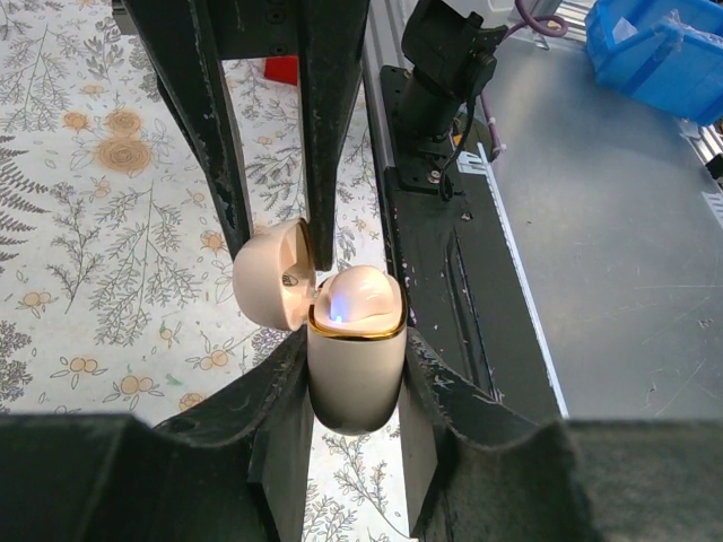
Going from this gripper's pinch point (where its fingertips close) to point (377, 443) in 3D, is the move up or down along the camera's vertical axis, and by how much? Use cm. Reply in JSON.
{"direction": "down", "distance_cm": 10.4}

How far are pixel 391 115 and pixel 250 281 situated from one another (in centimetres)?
47.5

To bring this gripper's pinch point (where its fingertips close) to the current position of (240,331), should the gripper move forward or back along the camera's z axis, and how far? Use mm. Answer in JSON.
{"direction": "forward", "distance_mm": 218}

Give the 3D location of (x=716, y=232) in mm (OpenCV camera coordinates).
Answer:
(458, -50, 619)

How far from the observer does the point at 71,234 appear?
1.221 feet

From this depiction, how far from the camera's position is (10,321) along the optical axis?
12.79 inches

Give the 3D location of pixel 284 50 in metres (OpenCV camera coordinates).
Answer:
(-0.026, -0.075, 0.164)

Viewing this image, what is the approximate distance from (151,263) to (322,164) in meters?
0.30

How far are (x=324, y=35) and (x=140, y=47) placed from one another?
488 millimetres

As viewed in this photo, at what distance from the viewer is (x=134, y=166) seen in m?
0.42

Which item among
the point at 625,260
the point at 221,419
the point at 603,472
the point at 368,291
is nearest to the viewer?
the point at 603,472

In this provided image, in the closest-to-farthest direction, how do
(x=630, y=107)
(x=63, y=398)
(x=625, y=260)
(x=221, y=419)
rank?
1. (x=221, y=419)
2. (x=63, y=398)
3. (x=625, y=260)
4. (x=630, y=107)

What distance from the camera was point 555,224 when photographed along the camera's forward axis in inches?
21.12

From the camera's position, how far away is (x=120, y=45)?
502 millimetres

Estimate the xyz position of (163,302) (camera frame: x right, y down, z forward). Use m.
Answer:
(-0.148, 0.023, 0.363)

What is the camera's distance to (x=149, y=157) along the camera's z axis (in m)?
0.43

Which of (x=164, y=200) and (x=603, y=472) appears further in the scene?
(x=164, y=200)

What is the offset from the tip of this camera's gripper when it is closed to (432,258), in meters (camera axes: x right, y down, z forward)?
(0.068, -0.033, 0.310)

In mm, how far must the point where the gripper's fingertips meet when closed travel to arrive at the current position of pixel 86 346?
261

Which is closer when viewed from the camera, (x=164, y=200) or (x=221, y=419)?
(x=221, y=419)

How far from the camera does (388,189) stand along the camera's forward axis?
497mm

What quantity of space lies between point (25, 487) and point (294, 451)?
72 mm

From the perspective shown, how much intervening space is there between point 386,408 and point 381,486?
25.4 cm

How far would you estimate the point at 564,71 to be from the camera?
73.7cm

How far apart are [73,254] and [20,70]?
215 millimetres

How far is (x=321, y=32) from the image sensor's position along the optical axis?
111 mm
